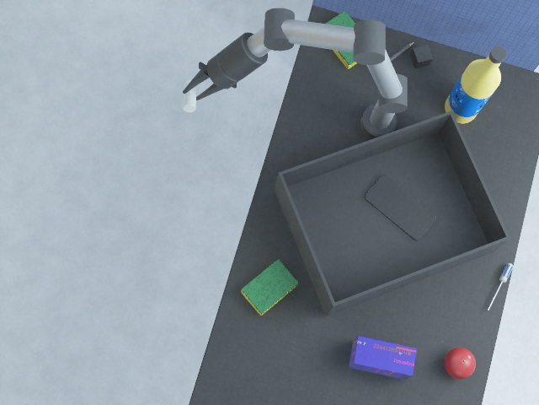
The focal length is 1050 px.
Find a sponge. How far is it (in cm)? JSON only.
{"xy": [269, 287], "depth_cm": 219.7}
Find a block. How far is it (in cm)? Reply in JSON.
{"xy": [421, 56], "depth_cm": 235.6}
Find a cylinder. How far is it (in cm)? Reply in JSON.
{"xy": [189, 99], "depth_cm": 219.6}
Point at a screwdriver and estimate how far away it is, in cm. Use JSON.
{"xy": [503, 279], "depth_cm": 225.0}
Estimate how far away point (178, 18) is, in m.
3.196
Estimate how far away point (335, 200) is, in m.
2.285
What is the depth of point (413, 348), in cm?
214.1
